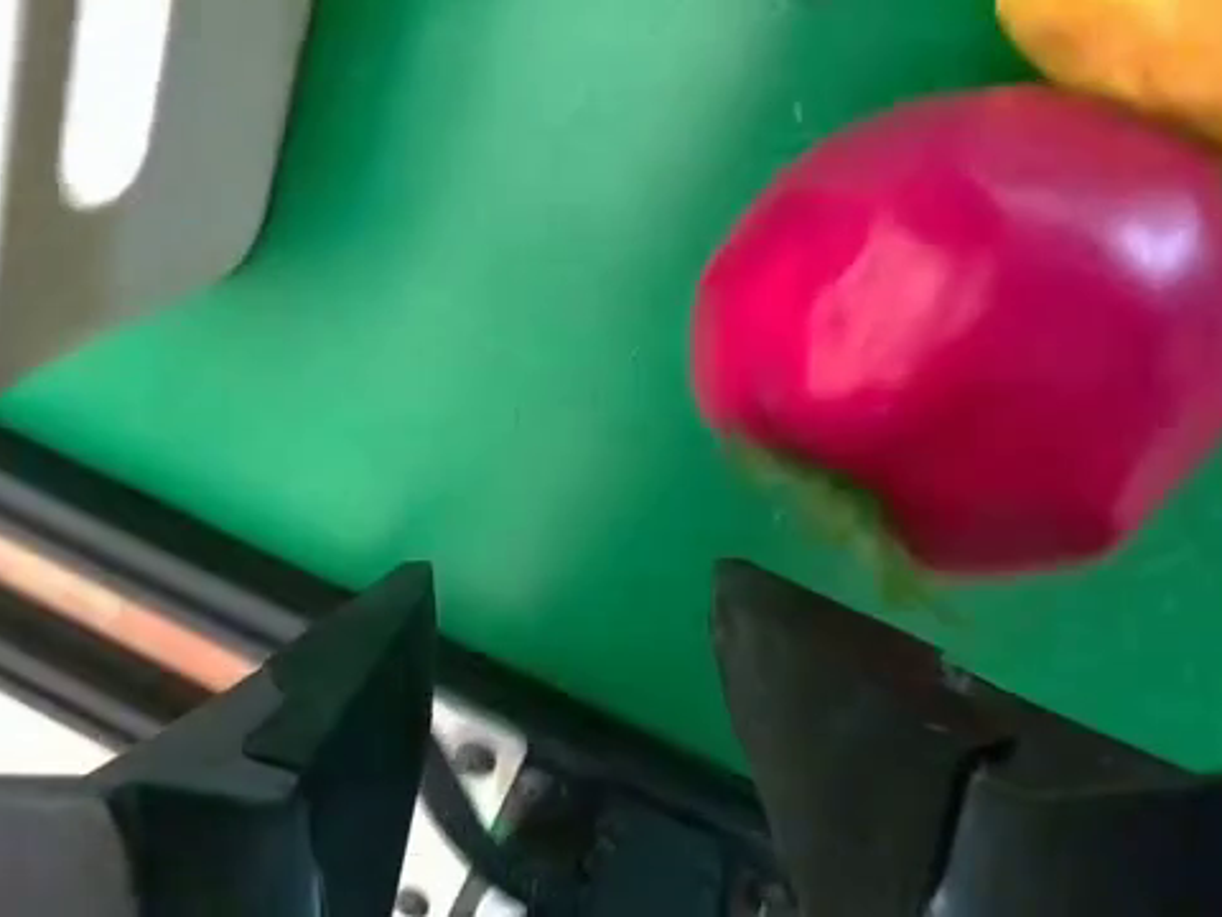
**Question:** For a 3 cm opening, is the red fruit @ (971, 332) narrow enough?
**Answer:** No

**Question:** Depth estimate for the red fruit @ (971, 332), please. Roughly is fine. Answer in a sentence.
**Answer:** The depth of the red fruit @ (971, 332) is 9 cm.

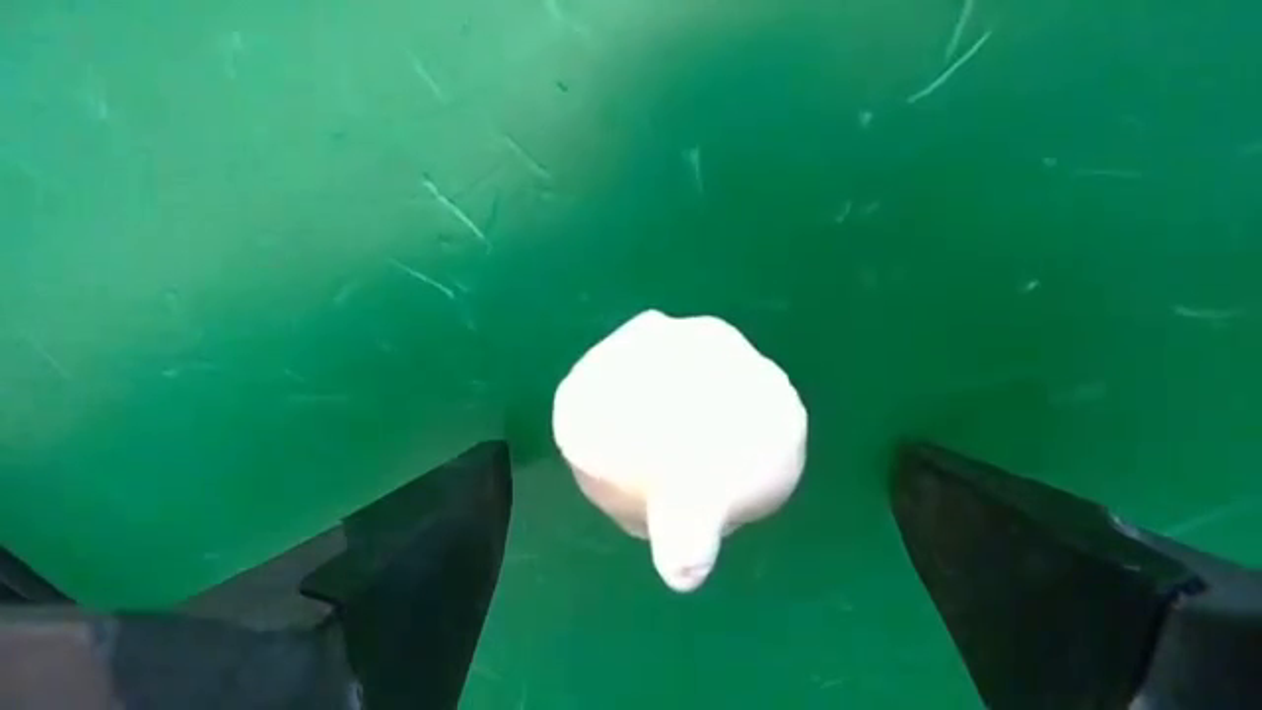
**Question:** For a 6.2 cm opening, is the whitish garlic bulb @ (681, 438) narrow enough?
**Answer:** Yes

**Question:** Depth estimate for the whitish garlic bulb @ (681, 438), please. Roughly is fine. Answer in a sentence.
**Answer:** The depth of the whitish garlic bulb @ (681, 438) is 8 cm.

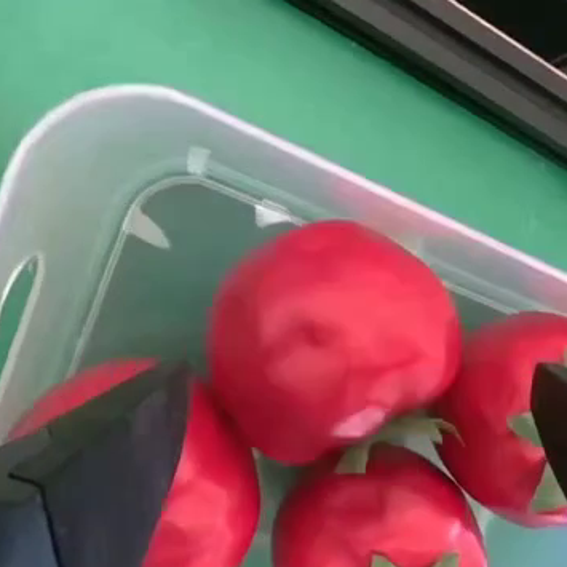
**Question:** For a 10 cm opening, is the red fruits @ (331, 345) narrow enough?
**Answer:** Yes

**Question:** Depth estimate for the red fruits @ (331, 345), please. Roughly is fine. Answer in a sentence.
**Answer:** The depth of the red fruits @ (331, 345) is 12 cm.

